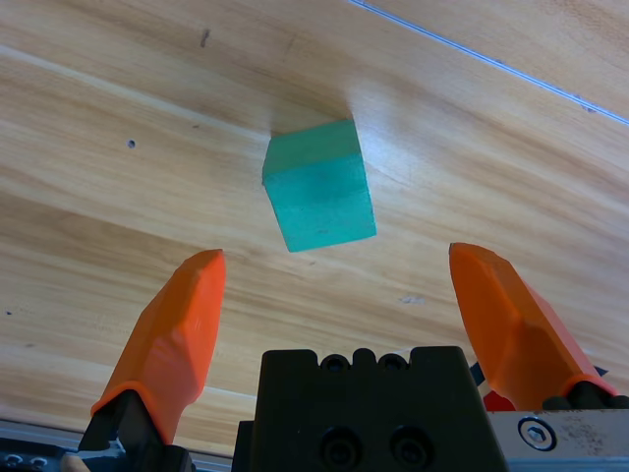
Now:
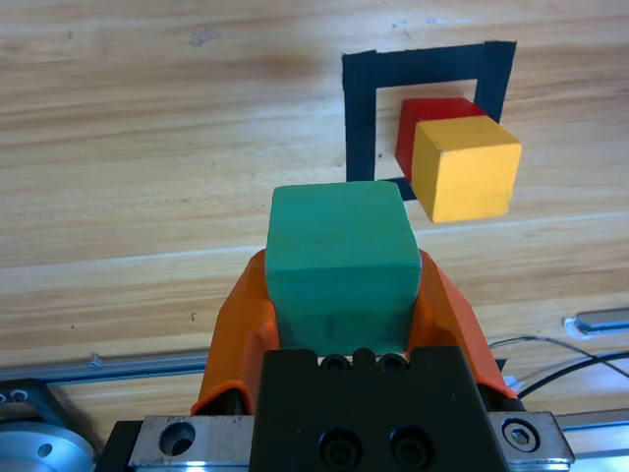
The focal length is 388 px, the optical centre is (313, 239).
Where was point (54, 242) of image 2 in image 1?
hidden
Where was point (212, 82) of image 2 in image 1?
[395, 323]
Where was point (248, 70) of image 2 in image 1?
[426, 326]
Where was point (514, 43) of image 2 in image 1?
[606, 371]
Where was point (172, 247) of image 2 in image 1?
hidden
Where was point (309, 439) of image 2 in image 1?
on the gripper
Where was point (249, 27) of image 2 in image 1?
[449, 306]
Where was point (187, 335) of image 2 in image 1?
[225, 445]
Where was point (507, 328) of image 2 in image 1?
out of view
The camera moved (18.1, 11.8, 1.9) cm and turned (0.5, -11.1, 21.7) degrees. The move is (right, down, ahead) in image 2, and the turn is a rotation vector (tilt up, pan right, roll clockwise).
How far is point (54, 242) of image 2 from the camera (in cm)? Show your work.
Same point in image 1: hidden, so can't triangulate
Estimated depth ≈ 28.4 cm
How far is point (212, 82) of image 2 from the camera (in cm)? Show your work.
Same point in image 1: (395, 323)
Lens distortion: small
Corrected for the turn = (395, 323) rotated by (-0.5, 11.1, -21.7) degrees = (505, 279)
Parallax in x = 505 - 212 = 293 px
Pixels from centre = 505 - 313 = 192 px
Depth = (focal length × move right - pixels from centre × move ahead) / parallax = (388 × 18.1 - 192 × 1.9) / 293 = (7022.8 - 364.8) / 293 = 6658 / 293 = 22.7 cm
